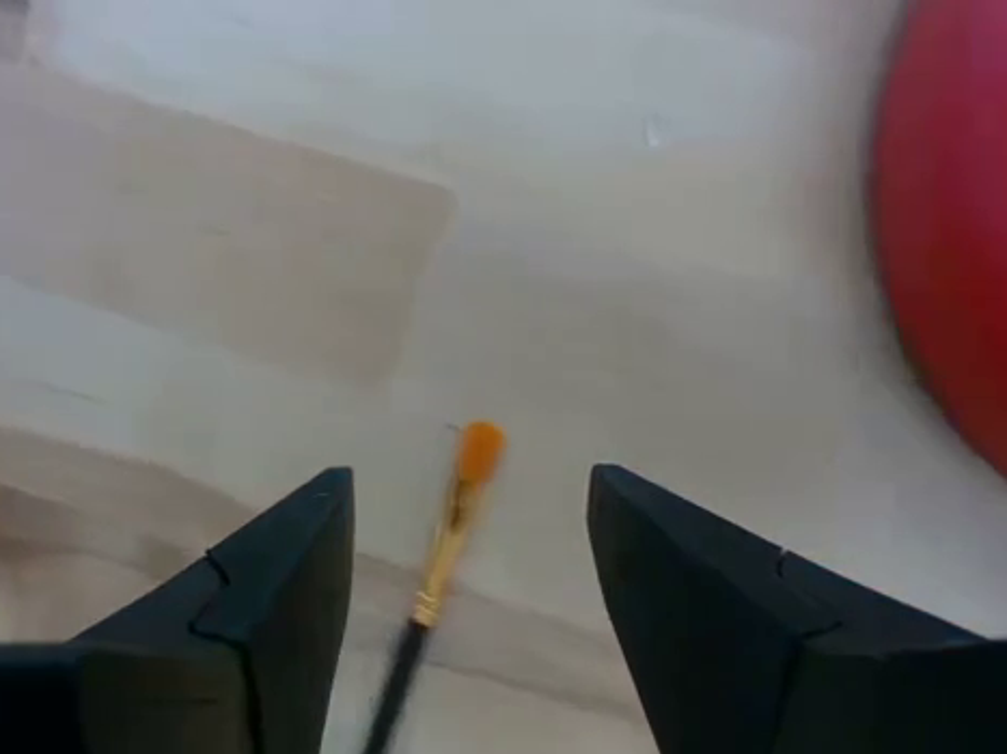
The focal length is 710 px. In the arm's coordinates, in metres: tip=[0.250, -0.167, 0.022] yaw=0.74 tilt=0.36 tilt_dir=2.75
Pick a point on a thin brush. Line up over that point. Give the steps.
Thin brush: pixel (436, 565)
Spot straight below the gripper: (497, 470)
Offset right in the picture ≈ -0.012 m
Offset up in the picture ≈ -0.020 m
Picture right, in the arm's axes = (cos(yaw), sin(yaw)) = (cos(0.74), sin(0.74)) = (0.738, 0.674)
Picture up, in the arm's axes = (-sin(yaw), cos(yaw)) = (-0.674, 0.738)
Move = offset right × picture right + offset up × picture up = -0.012 × (0.738, 0.674) + (-0.020) × (-0.674, 0.738) = (0.005, -0.023) m
New position = tip + move = (0.250, -0.167) + (0.005, -0.023) = (0.255, -0.190) m
Length of the move = √(0.005² + (-0.023)²) = 0.024 m
Lined up before the move (within 0.02 m)? 0.024 ≥ 0.02, so no
